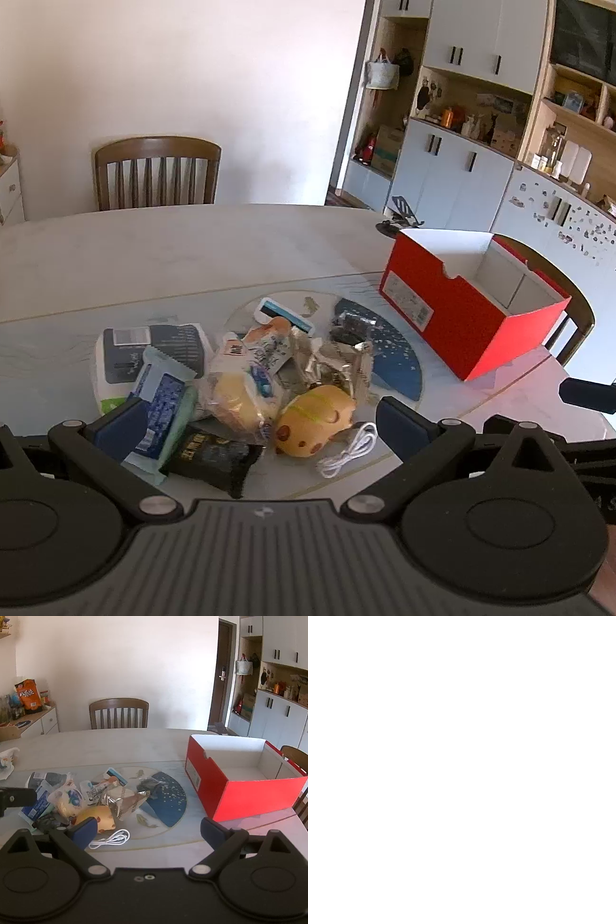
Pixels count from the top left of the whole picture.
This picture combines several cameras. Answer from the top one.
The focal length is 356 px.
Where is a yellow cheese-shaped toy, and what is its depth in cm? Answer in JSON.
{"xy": [315, 419], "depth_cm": 28.3}
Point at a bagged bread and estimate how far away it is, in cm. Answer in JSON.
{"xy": [241, 388], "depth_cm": 28.3}
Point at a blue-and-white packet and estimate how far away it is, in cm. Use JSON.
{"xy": [159, 407], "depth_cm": 28.5}
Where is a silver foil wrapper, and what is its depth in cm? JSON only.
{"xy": [337, 363], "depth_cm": 34.1}
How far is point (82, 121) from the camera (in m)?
0.98
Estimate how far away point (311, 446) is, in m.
0.28
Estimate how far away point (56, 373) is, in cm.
32.6
